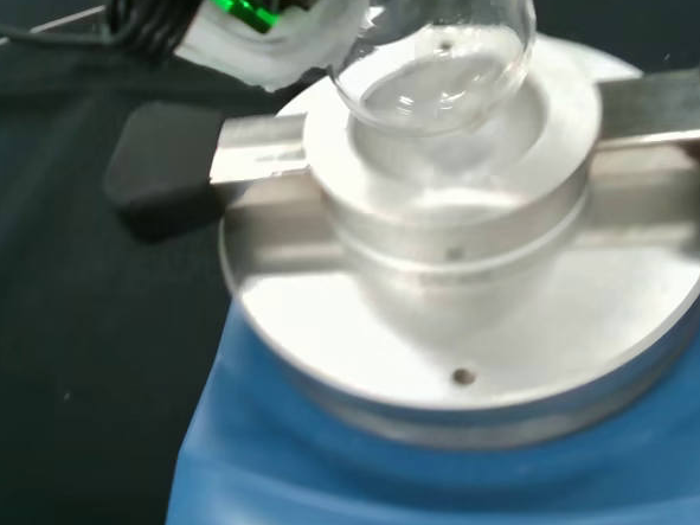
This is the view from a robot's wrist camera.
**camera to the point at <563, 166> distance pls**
About 17 cm.

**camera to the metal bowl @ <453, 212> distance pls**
About 17 cm.

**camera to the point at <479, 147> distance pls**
About 18 cm.

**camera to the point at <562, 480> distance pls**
About 19 cm.

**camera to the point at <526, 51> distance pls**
About 18 cm.

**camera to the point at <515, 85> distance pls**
About 18 cm.

